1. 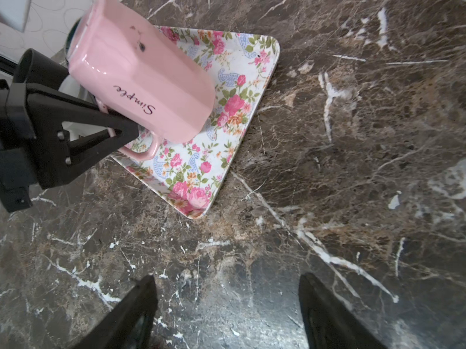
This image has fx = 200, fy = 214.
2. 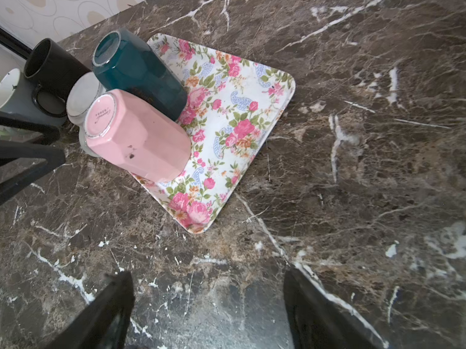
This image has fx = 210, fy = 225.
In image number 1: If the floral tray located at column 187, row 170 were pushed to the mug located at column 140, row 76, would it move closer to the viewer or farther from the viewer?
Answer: Closer.
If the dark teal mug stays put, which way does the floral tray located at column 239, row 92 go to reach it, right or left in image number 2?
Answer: Left.
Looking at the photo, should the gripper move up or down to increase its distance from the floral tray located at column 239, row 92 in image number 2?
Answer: Down.
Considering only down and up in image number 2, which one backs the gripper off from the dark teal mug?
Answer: Down.
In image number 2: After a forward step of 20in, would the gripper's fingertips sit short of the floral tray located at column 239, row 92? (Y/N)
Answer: N.
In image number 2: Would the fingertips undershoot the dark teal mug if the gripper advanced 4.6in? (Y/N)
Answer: Y.
